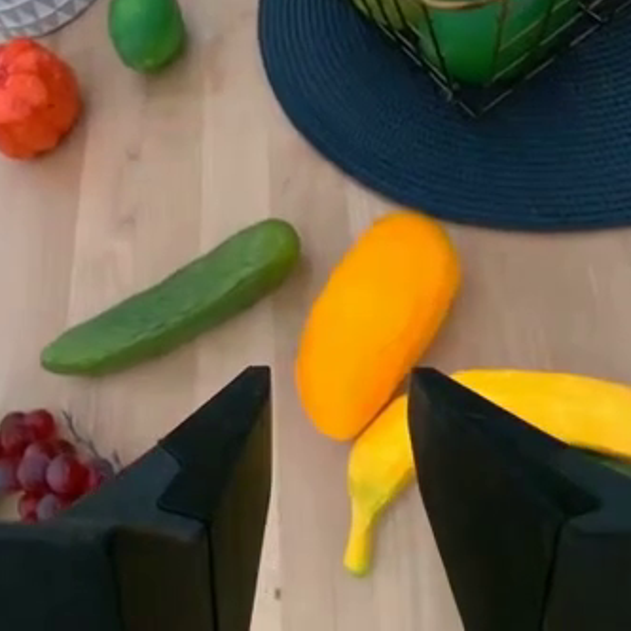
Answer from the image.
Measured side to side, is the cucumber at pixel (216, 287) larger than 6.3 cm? No
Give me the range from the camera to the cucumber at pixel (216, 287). 12.8 in
